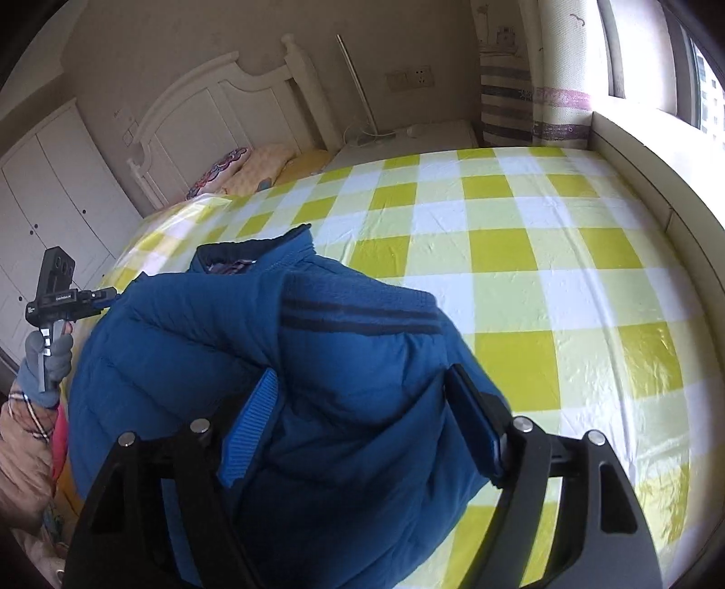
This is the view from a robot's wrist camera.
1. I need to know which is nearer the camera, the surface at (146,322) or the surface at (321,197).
The surface at (146,322).
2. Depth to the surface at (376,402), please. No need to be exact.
Approx. 107 mm.
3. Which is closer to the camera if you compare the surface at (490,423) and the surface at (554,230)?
The surface at (490,423).
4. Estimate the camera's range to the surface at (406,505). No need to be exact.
Approx. 89 mm.
